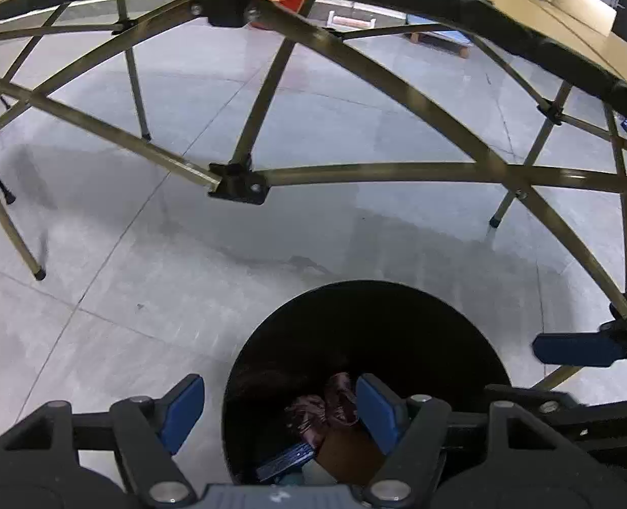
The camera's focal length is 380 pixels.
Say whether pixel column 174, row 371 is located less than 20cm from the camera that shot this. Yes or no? No
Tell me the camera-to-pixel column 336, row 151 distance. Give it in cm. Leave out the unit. 84.9
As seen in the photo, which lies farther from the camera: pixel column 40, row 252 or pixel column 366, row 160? pixel column 366, row 160
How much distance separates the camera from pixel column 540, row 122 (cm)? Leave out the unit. 117.5
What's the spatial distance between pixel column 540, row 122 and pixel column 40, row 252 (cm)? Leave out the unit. 157.6
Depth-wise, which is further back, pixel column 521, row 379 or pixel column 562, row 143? pixel column 562, row 143
